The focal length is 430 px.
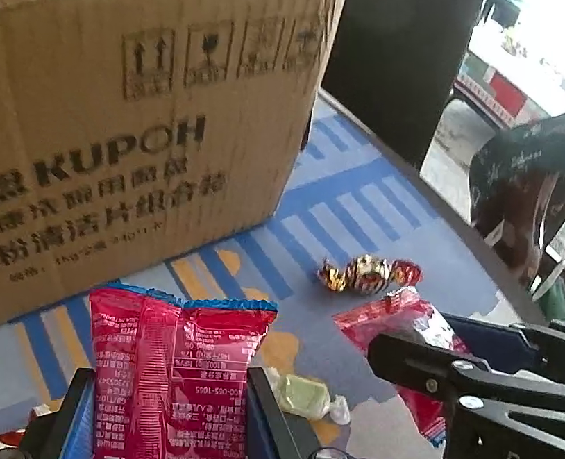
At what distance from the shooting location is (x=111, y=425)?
96mm

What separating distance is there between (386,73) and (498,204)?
0.279 metres

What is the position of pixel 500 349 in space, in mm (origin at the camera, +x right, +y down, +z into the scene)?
(98, 47, 163)

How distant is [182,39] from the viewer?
12.1 centimetres

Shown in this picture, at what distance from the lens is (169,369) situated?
0.106 meters

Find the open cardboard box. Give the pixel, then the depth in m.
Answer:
[35,134], 0.112 m

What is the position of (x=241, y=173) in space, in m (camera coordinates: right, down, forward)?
(-0.019, -0.026, 0.198)

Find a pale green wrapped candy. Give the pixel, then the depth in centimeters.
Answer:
(302,398), 18.1 centimeters

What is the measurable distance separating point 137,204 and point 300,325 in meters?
0.104

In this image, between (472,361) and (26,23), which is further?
(472,361)

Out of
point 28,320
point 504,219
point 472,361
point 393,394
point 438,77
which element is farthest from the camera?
point 438,77

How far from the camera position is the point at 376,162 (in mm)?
324

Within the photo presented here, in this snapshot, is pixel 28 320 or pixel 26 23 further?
pixel 28 320

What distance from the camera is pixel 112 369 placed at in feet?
0.339

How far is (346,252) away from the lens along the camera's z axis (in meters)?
0.258

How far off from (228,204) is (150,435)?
0.432 feet

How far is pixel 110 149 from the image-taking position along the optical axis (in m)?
0.137

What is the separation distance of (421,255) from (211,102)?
0.597 feet

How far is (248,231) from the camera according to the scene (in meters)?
0.248
